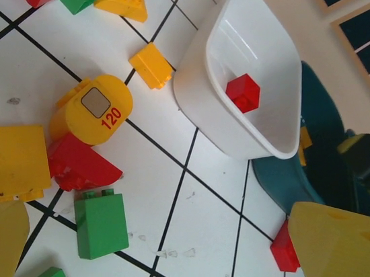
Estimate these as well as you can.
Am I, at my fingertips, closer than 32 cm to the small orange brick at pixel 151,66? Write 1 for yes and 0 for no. 1
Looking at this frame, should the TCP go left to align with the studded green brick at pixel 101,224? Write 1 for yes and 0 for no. 1
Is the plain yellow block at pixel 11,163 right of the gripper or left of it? Left.
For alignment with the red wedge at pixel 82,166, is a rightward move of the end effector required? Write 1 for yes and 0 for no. 0
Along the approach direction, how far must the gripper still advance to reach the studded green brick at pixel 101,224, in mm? 62 mm.
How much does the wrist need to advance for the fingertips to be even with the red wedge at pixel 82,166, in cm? 6.9 cm.
